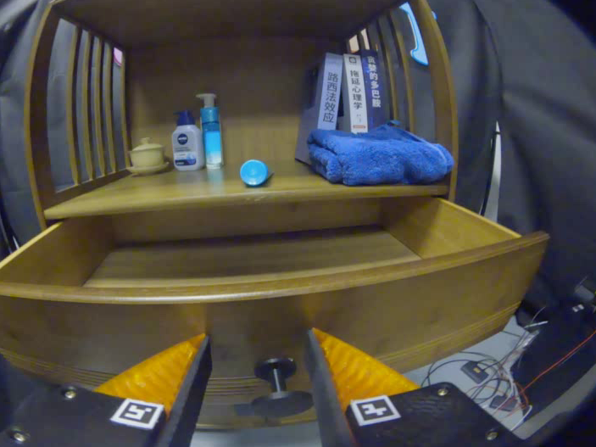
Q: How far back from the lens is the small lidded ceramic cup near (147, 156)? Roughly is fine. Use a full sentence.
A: From where the picture was taken, the small lidded ceramic cup near (147, 156) is about 0.47 metres away.
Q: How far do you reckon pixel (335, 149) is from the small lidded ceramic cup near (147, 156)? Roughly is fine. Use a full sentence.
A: The estimated distance from the small lidded ceramic cup near (147, 156) to pixel (335, 149) is 0.37 metres.
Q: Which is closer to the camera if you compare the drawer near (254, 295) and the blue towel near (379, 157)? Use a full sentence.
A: When the drawer near (254, 295) and the blue towel near (379, 157) are compared by distance to the camera, the closer is the drawer.
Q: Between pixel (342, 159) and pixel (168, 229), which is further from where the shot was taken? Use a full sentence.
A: Of pixel (168, 229) and pixel (342, 159), the one with the larger depth is pixel (168, 229).
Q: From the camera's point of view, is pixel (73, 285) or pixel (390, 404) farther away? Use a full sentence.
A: Out of pixel (390, 404) and pixel (73, 285), the one further from the camera is pixel (73, 285).
